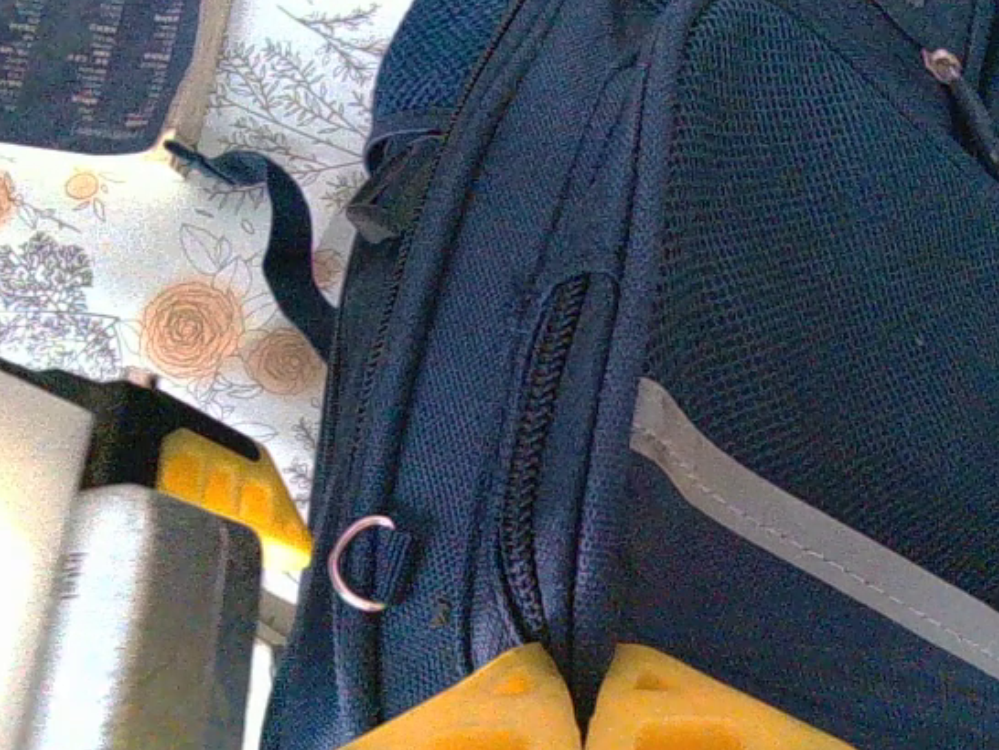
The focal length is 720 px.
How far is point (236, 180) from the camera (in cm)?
28.8
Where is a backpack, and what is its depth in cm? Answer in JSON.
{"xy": [723, 372], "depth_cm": 12.7}
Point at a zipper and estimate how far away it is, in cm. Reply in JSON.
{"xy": [549, 363], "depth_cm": 9.9}
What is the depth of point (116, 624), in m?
0.08
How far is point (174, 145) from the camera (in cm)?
28.3
